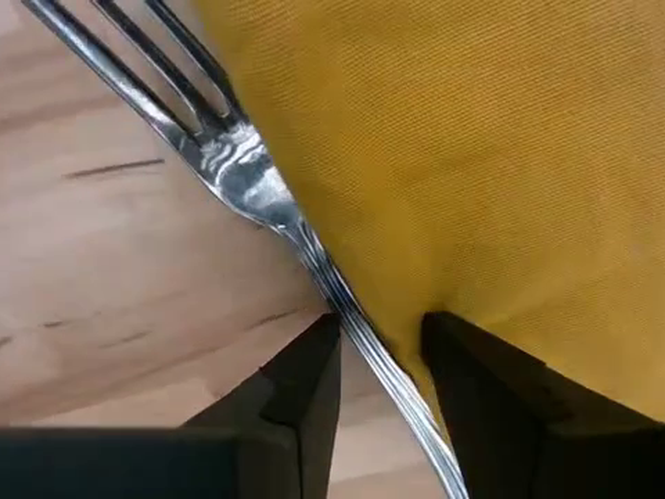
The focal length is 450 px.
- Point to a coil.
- Not in the image
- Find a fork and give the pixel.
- x=245, y=175
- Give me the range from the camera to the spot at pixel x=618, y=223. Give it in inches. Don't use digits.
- Four inches
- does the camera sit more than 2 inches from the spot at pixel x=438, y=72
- Yes
